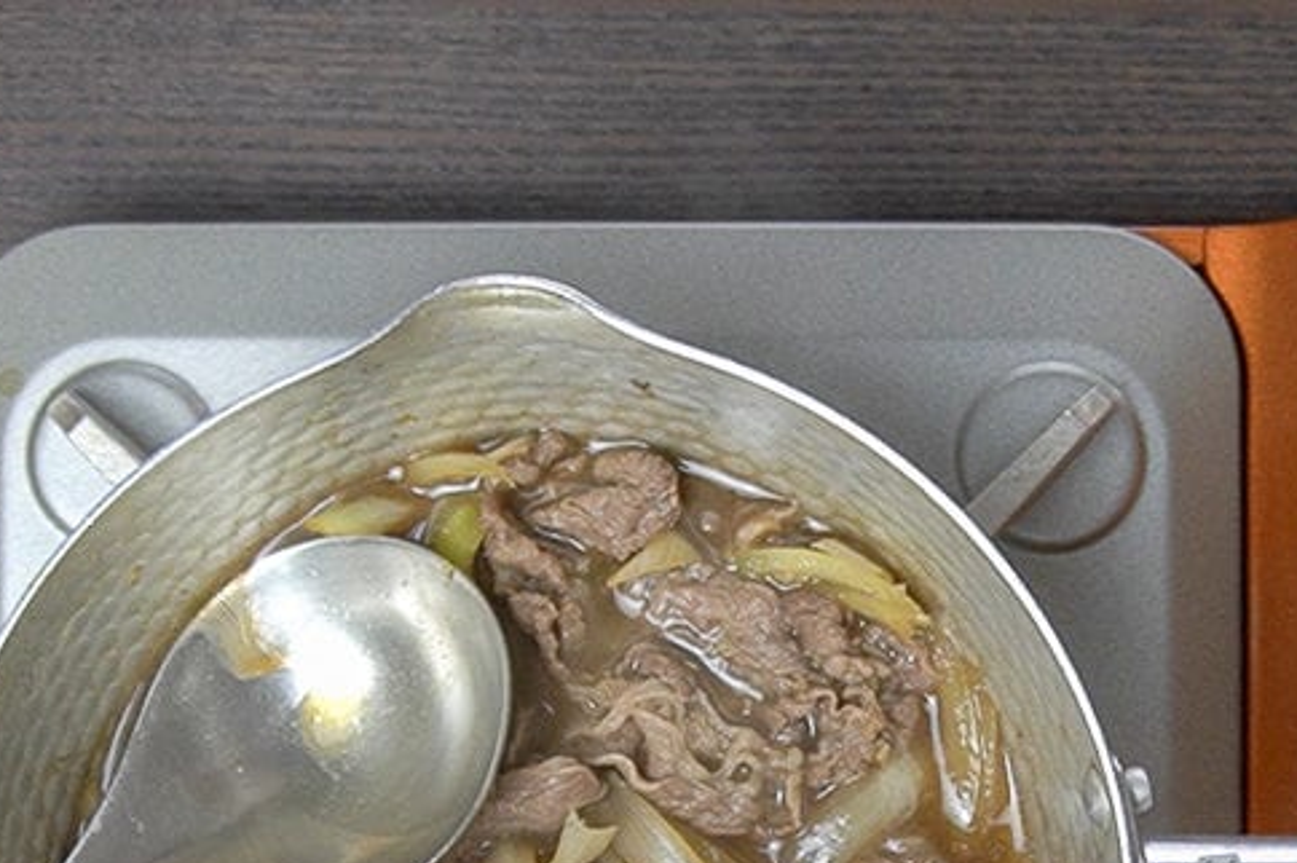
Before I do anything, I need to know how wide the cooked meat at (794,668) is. roughly 1.1 in
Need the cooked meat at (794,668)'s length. roughly 2.2 in
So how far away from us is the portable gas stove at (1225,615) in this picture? roughly 22.2 in
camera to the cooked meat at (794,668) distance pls roughly 21.6 in
